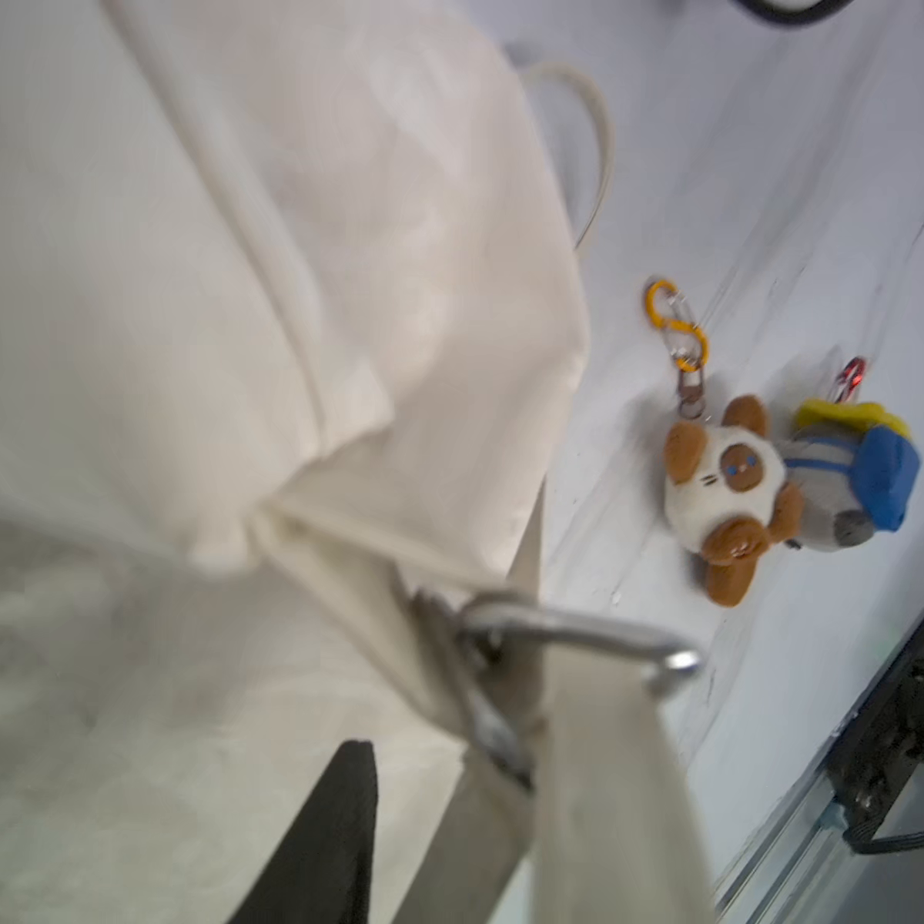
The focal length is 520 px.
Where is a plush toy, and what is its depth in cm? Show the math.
Position in the image: (734, 505)
Edge pixels: (672, 528), (787, 480)
Span in pixels = sqrt((787 - 672)^2 + (528 - 480)^2) = 125 px
Real span ≈ 6.1 cm
Distance = focal length * real span / span in pixels = 520 * 6.1 / 125 = 25.4 cm
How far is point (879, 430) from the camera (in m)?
0.272
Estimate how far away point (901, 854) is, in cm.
39.5
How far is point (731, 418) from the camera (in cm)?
28.0
